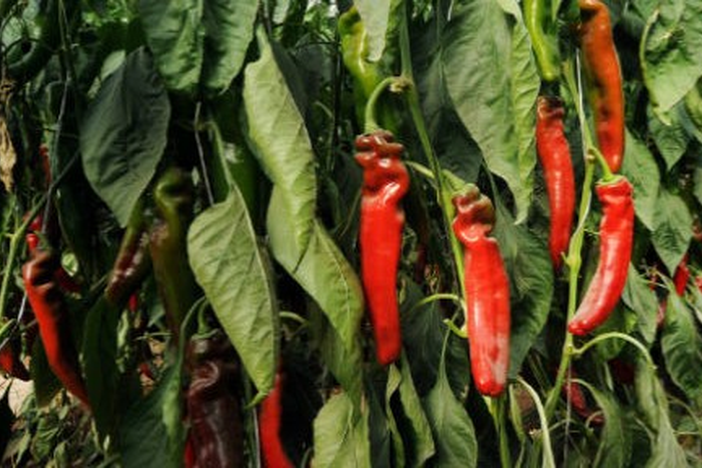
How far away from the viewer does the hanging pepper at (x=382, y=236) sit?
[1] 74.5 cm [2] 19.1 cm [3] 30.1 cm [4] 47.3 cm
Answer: [1] 74.5 cm
